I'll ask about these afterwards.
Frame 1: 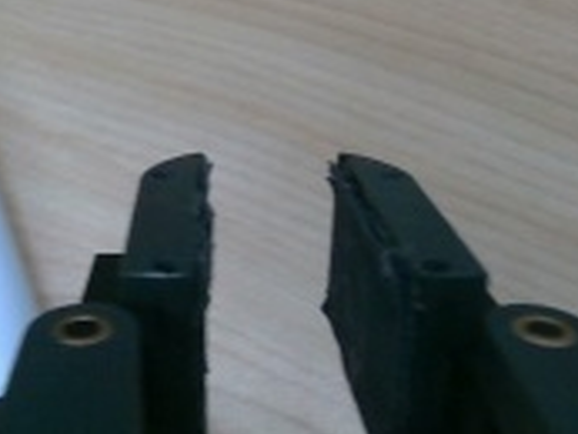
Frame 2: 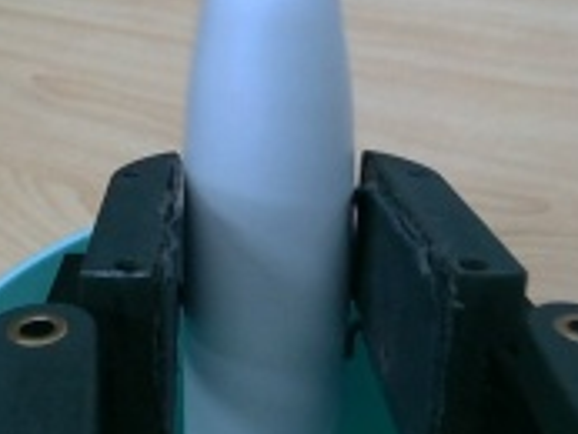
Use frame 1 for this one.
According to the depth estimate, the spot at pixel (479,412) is 7.7 cm from the camera.
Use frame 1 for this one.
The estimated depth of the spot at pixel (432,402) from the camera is 8.1 cm.
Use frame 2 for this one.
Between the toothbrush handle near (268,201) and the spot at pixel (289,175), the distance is 0.4 cm.
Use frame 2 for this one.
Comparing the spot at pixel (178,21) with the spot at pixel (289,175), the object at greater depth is the spot at pixel (178,21).
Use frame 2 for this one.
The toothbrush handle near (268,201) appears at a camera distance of 9.0 cm.
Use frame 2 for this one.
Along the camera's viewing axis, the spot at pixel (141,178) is 9.5 cm out.
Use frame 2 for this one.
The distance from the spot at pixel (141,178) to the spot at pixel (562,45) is 25.4 cm.
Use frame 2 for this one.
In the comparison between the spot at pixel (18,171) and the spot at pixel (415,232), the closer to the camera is the spot at pixel (415,232).
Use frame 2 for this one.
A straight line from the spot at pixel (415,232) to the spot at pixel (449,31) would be 25.5 cm long.
